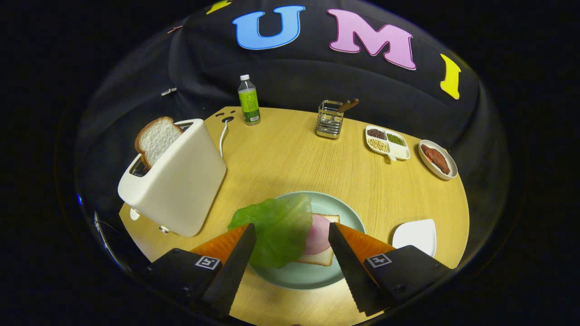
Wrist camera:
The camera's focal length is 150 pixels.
Operator: Distance of the ham located at (318, 236) relative to the toaster located at (174, 181)?
Robot: Roughly 25.3 centimetres
Operator: Along the viewing direction, how far away is the toaster located at (174, 181)?
Robot: Roughly 17.5 centimetres
Operator: Depth estimate for the point at (347, 78), please.
Robot: Roughly 46.3 centimetres
Operator: In terms of depth, which comes first from the camera: the ham located at (318, 236) or the point at (362, 196)?
Robot: The ham located at (318, 236)
Operator: Check whether the plate located at (295, 275) lies at a greater depth than the point at (353, 168).
Robot: Nope
Operator: How far do you reckon the plate located at (295, 275) is from the point at (223, 209)?
Robot: Roughly 20.6 centimetres
Operator: What's the distance from my viewpoint to the point at (287, 107)?
Robot: Roughly 65.4 centimetres
